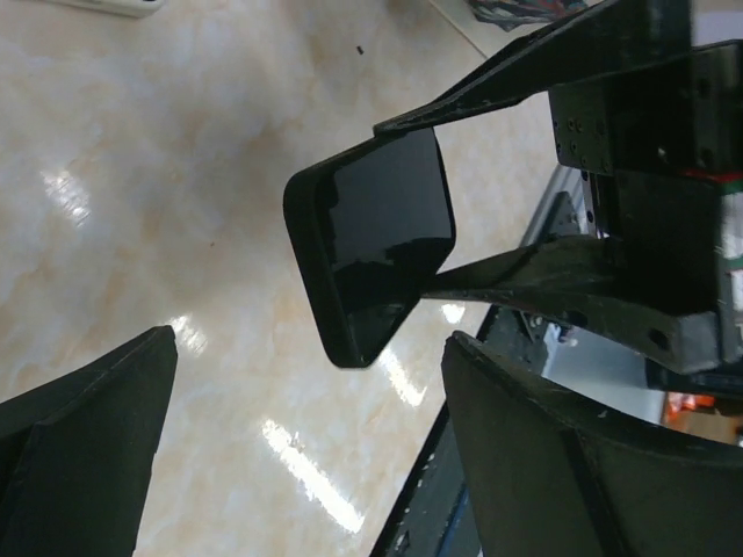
Question: am I lined up on the phone at pixel [366, 202] to within 0.41 in
Answer: no

Question: Compute the distance along the gripper's forward axis from the finger tips to the phone at pixel [366, 202]. Roughly is fine.
Answer: about 3 in

